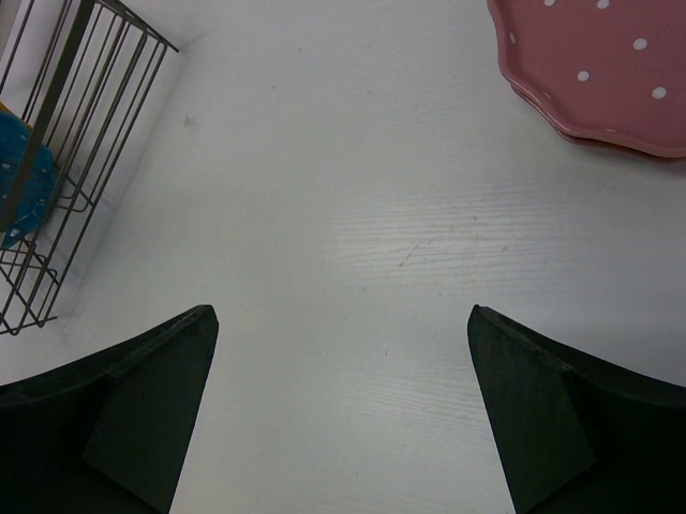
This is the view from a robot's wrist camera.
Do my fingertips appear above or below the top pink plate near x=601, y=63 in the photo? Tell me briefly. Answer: In the photo, the fingertips are below the top pink plate near x=601, y=63.
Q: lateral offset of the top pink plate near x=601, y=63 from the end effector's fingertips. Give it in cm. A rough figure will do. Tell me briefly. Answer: From here, 15 cm right.
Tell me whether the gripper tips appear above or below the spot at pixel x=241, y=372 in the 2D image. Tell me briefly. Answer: The gripper tips appear above the spot at pixel x=241, y=372 in the 2D image.
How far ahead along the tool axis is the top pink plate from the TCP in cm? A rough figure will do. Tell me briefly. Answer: Roughly 16 cm ahead of the tips.
